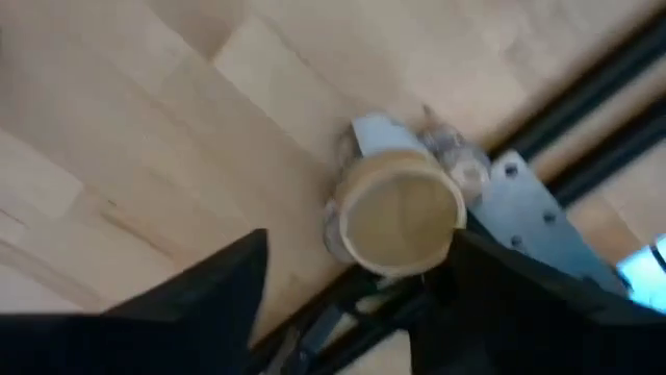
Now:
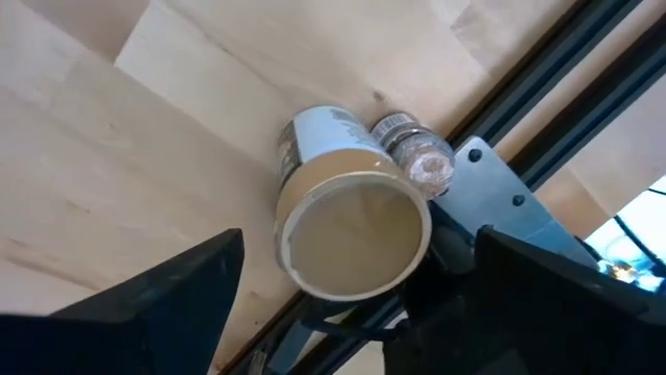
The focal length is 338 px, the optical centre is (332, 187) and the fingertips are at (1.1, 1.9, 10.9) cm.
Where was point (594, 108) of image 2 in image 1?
[634, 139]
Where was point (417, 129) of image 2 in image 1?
[460, 140]
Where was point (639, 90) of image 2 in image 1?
out of view
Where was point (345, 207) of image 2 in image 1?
[394, 195]
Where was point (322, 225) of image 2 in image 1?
[376, 204]
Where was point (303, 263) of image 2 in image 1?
[356, 236]
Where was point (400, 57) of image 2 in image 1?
[450, 77]
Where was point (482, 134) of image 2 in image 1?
[520, 152]
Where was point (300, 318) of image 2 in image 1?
[334, 303]
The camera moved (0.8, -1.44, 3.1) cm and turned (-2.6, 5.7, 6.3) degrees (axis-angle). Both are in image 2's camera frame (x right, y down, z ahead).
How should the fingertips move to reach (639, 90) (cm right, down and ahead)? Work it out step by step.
Match in image 1: out of view, so can't triangulate
Depth ~ 21.6 cm
Right of the camera ~ 19.9 cm
Down from the camera ~ -6.3 cm
From the fingertips = (right, down, depth) - fingertips = (19.9, -6.3, 21.6) - (1.1, 1.9, 10.9) = (18.8, -8.2, 10.7) cm
Would the fingertips close on that exact spot? no
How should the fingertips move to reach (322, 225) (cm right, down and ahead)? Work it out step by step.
Match in image 1: (376, 204)
Lens distortion: small
Corrected for the turn = (376, 204) rotated by (2.6, -5.7, -6.3) degrees = (343, 186)
Disparity in y = 186 - 225 = -39 px
Pixels from centre = 186 - 187 = -1 px
Depth = (focal length * move down - pixels from centre * move ahead) / disparity = (338 * (-1.44) - (-1) * 3.1) / (-39) = (-486.72 - (-3.1)) / (-39) = -483.62 / (-39) = 12.4 cm
Right of the camera = (x - centre x) * depth / focal length = (322 - 332) * 12.4 / 338 = -0.4 cm
Down from the camera = (y - centre y) * depth / focal length = (225 - 187) * 12.4 / 338 = 1.4 cm
From the fingertips = (right, down, depth) - fingertips = (-0.4, 1.4, 12.4) - (1.1, 1.9, 10.9) = (-1.5, -0.5, 1.5) cm
Would the fingertips close on that exact spot? no
